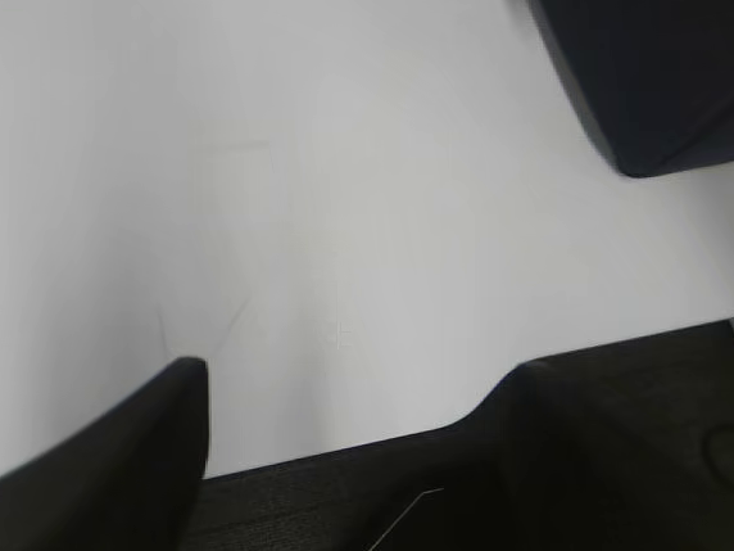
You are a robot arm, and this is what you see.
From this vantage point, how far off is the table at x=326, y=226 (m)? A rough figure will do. 0.37 metres.
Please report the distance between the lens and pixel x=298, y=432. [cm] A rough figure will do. 34 centimetres.
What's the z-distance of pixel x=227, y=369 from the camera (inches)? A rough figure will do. 14 inches.
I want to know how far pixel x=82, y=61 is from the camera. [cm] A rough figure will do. 39 centimetres.
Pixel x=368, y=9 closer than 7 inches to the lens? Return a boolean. False
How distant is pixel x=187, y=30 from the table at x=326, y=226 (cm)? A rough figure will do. 16 centimetres.
